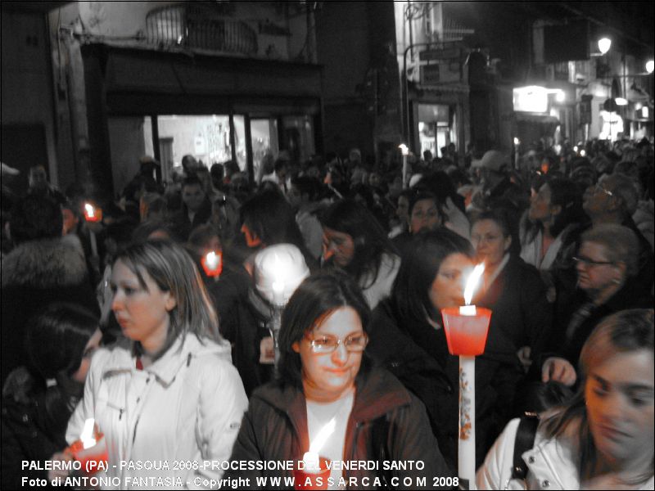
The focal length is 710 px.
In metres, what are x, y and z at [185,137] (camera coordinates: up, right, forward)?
(2.48, -3.27, 16.27)

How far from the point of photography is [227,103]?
17203 millimetres

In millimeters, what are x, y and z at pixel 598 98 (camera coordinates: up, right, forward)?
(8633, 15895, 41500)

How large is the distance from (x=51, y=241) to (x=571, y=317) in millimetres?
3075

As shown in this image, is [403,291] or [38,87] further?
[38,87]

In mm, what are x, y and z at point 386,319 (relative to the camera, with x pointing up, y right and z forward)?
(-325, 261, 3102)

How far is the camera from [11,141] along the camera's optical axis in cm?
1269

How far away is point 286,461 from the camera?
2.17 m

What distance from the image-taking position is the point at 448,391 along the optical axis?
282 centimetres

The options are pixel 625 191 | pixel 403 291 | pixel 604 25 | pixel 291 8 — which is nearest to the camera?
pixel 403 291

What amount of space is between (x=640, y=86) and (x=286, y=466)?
2124 inches

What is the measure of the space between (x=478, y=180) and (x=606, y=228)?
863 centimetres

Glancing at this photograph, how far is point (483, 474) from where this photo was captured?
2082mm

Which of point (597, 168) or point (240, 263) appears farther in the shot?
point (597, 168)

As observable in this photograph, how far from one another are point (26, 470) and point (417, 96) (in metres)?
22.7

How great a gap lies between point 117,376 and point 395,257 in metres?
1.91

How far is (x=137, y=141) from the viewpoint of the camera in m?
15.1

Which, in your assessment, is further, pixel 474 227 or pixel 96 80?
pixel 96 80

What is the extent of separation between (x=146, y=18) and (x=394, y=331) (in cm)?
1393

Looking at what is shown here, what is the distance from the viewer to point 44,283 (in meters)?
4.13

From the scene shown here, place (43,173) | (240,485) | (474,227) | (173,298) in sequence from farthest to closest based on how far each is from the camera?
(43,173)
(474,227)
(173,298)
(240,485)

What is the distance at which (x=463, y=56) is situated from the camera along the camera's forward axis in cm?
2078

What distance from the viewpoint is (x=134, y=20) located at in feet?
49.0
